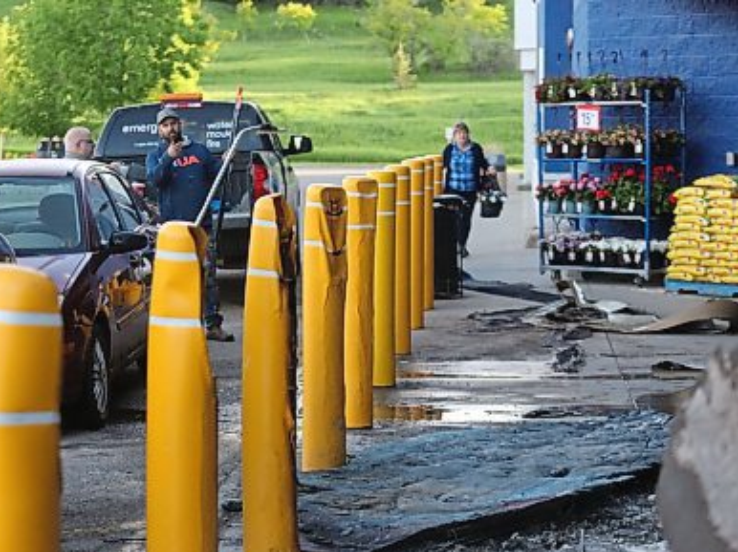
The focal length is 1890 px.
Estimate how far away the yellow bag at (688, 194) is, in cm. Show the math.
Endpoints: (672, 196), (704, 190)
Actual size ≈ 31.6 cm
Size in pixels = √((704 − 672)² + (196 − 190)²) = 33 px
Distance = focal length × actual size / size in pixels = 1890 × 31.6 / 33 = 1809.8 cm
